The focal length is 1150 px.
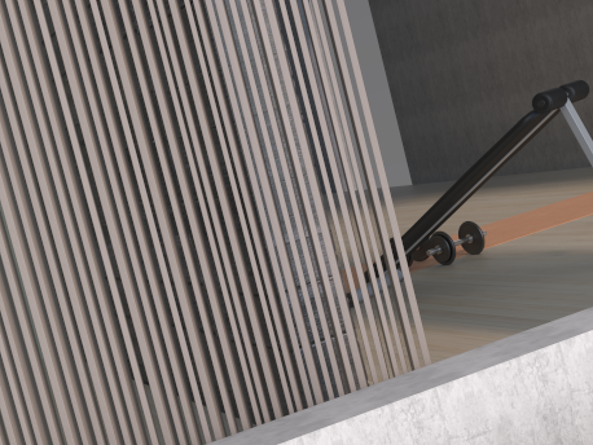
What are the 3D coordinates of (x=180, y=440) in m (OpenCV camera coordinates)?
(-0.25, 0.48, 2.49)

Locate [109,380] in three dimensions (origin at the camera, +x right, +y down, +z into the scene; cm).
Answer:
(-40, 34, 243)

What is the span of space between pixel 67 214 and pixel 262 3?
40.7 inches

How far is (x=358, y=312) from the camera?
2.68 metres

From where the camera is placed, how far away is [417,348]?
4.11 metres

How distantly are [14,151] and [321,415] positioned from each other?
0.87 metres

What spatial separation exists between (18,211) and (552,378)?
4.10ft

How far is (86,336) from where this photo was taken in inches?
94.6

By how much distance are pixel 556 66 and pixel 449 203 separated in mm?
3952

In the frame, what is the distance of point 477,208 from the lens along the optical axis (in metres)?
7.73

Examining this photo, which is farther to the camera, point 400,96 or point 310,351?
point 400,96

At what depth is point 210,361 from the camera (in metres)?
3.82

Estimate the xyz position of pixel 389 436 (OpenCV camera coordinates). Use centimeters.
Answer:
(20, 46, 247)

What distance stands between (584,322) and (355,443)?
27.3 inches

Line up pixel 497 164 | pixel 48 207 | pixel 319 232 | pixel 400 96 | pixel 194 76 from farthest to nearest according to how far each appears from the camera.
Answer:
pixel 400 96 → pixel 497 164 → pixel 319 232 → pixel 194 76 → pixel 48 207

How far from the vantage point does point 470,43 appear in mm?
9426

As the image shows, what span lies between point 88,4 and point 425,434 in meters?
2.15

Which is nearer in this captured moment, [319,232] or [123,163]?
[123,163]

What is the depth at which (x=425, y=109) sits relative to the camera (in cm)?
1025

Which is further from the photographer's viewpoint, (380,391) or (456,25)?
(456,25)

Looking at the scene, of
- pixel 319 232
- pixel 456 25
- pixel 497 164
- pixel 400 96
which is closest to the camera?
pixel 319 232

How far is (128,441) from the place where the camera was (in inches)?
96.0

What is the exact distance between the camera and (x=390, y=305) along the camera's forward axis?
272cm
